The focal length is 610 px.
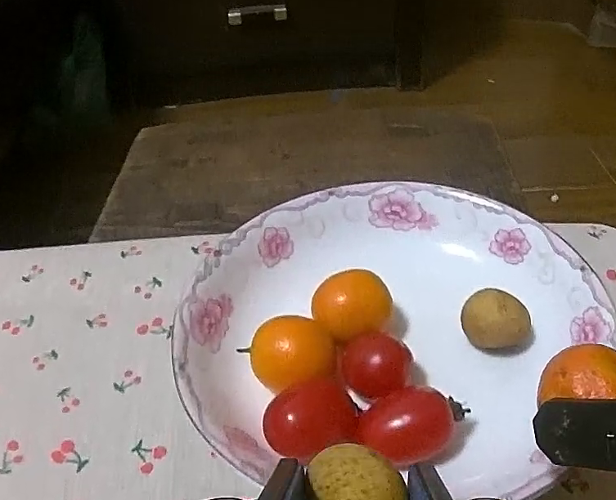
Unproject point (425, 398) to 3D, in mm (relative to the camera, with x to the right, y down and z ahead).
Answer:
(43, 53, 214)

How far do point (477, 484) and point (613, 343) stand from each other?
82 mm

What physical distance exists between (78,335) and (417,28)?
33.89 inches

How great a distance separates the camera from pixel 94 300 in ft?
1.019

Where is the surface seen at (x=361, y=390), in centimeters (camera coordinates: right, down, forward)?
(2.0, 5.4, 23.2)

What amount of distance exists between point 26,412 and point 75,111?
75.1 cm

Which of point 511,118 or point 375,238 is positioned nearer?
point 375,238

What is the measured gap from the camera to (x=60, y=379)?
0.271m

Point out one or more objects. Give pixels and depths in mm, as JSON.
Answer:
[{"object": "white flowered plate", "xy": [430, 225], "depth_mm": 308}, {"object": "wooden stool", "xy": [307, 153], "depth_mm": 429}, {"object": "mandarin orange", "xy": [589, 374], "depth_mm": 159}, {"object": "yellowish longan", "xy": [357, 497], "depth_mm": 137}, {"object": "tan longan", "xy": [493, 317], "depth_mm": 245}]

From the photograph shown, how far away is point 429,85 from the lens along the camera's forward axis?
106.1cm

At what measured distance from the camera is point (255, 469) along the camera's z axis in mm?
198

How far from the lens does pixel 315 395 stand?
213 millimetres

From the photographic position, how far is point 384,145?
431 mm

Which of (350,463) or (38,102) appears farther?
(38,102)

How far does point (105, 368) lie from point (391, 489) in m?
0.179

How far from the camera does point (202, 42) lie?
965 mm

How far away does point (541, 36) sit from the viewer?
1262 mm

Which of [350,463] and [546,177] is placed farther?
[546,177]
